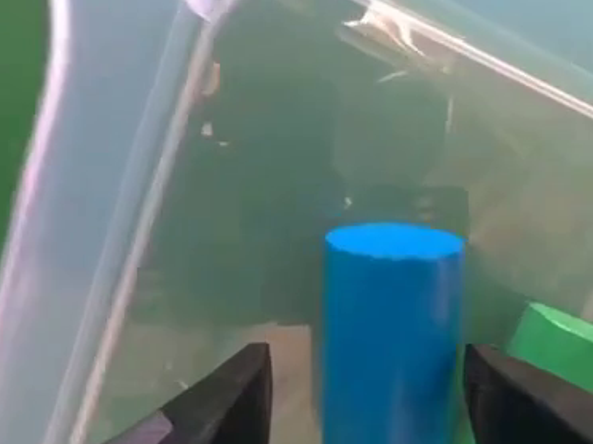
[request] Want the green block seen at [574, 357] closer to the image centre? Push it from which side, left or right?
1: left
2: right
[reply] 2
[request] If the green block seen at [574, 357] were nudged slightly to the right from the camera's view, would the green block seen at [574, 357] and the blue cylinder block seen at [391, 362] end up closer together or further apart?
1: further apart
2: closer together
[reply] 1
